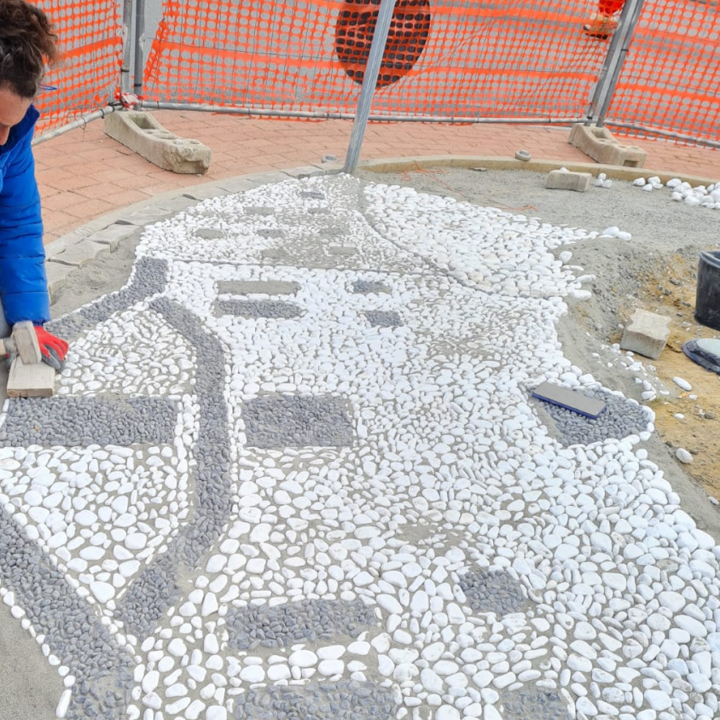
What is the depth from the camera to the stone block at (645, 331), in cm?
427.0
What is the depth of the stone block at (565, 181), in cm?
652.5
